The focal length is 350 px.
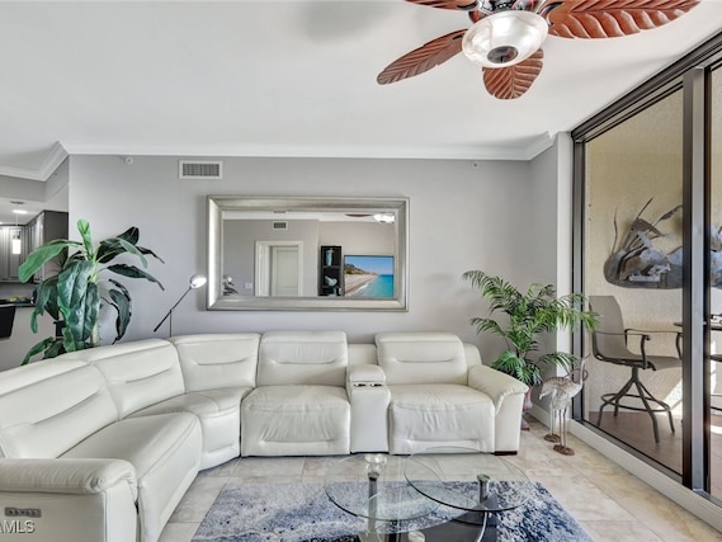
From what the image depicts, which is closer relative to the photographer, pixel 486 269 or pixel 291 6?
pixel 291 6

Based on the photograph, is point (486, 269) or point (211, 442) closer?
point (211, 442)

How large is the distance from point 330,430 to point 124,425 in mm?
1328

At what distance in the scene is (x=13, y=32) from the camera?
70.2 inches

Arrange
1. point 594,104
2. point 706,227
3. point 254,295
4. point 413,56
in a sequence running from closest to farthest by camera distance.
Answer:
point 413,56 → point 706,227 → point 594,104 → point 254,295

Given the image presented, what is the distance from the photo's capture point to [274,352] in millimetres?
3094

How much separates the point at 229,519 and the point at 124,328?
206cm

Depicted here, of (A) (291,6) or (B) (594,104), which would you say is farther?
(B) (594,104)

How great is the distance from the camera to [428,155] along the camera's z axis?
11.6 feet

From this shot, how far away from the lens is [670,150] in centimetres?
239

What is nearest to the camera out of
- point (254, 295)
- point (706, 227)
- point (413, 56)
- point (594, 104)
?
point (413, 56)

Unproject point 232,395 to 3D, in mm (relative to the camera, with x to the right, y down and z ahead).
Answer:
(-985, 953, 2630)

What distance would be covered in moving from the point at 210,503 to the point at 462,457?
1524 millimetres

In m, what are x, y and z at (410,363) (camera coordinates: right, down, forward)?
(0.44, 0.84, 3.14)

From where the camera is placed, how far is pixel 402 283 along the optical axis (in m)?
3.51

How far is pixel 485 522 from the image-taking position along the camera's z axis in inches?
59.9

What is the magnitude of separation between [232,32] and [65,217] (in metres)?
4.64

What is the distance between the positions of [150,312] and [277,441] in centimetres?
193

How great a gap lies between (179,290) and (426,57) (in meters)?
3.05

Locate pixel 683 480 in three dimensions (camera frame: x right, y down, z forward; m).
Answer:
(1.95, 1.27, 2.15)

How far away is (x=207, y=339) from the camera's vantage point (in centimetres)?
305

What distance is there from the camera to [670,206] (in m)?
2.41

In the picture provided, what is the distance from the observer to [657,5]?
4.24ft
